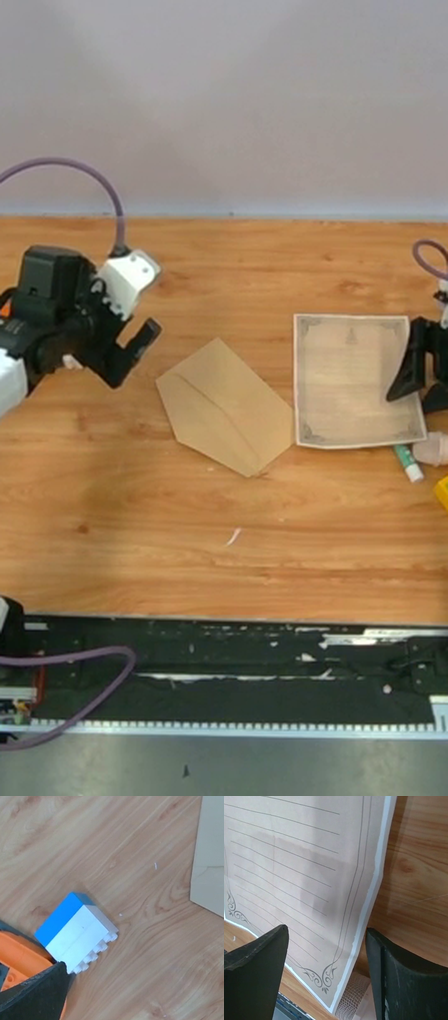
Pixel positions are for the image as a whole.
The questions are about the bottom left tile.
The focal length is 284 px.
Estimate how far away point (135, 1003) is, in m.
0.313
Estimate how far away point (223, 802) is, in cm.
28.0
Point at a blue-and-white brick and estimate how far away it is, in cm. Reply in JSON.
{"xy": [77, 930], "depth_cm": 28.8}
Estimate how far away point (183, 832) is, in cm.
29.0
